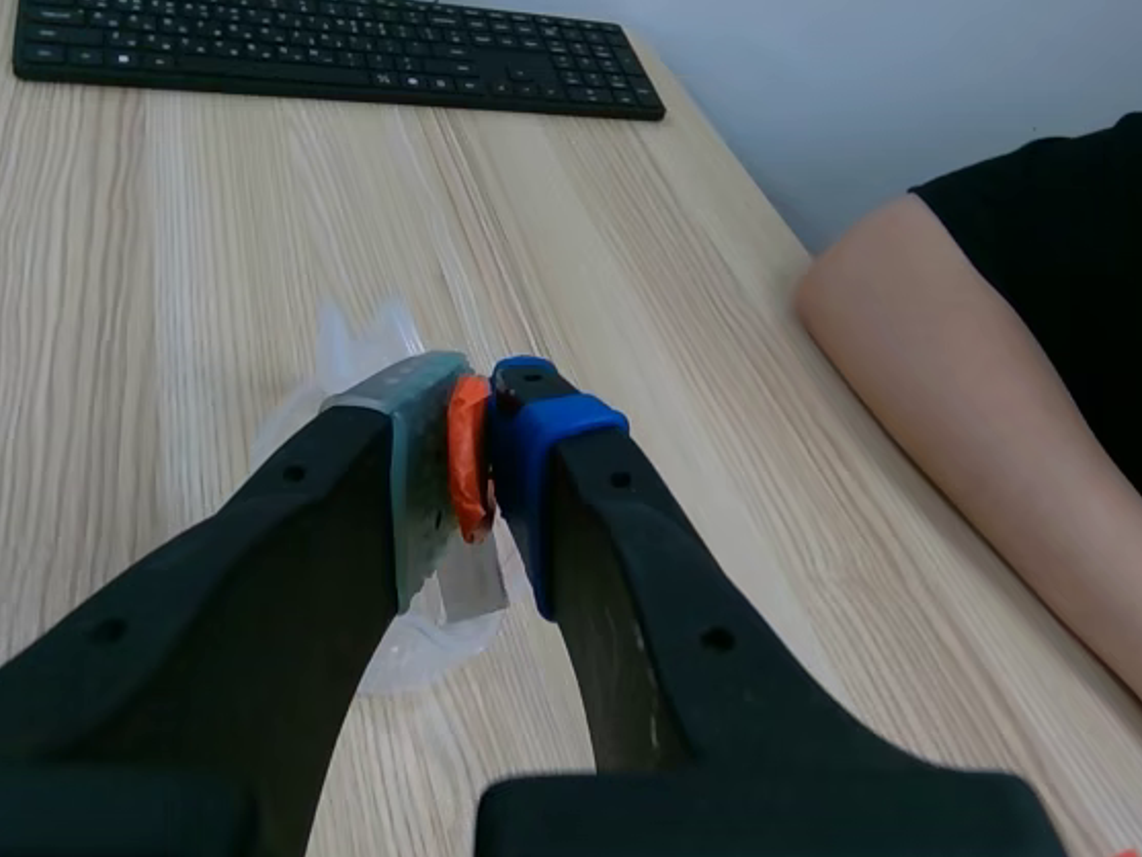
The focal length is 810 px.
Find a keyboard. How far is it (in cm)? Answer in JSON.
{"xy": [105, 25], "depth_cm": 46.7}
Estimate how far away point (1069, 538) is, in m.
0.362
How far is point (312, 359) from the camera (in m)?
0.364
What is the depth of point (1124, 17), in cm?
55.8
